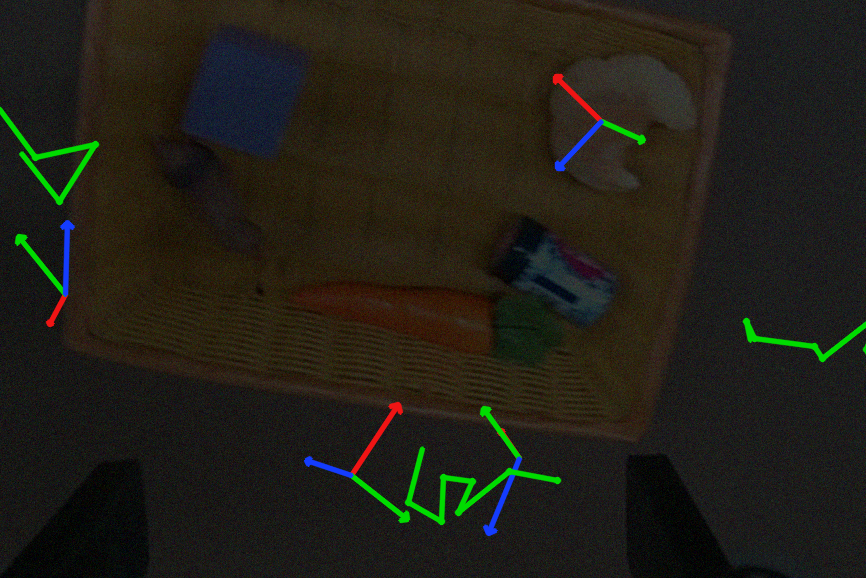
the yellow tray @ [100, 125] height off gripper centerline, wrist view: up: 48 mm
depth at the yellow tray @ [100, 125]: 499 mm
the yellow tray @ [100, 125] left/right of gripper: left
